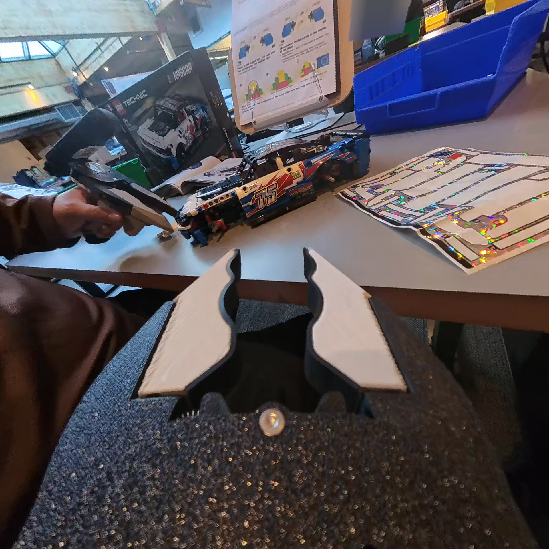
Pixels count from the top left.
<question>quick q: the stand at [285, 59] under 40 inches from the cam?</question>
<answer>Yep.</answer>
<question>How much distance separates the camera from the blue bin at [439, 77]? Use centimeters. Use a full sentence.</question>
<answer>From where the picture was taken, the blue bin at [439, 77] is about 53.2 centimeters away.</answer>
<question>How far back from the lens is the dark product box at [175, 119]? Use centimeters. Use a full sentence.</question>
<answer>The camera is separated from the dark product box at [175, 119] by 68.7 centimeters.</answer>
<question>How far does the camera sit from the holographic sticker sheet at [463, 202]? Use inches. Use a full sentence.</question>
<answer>The estimated depth of the holographic sticker sheet at [463, 202] from the camera is 7.8 inches.</answer>
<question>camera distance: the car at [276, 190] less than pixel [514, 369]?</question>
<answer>Yep.</answer>
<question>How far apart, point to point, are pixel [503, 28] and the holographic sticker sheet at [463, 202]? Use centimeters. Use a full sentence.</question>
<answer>From pixel [503, 28] to the holographic sticker sheet at [463, 202] it is 54.0 centimeters.</answer>
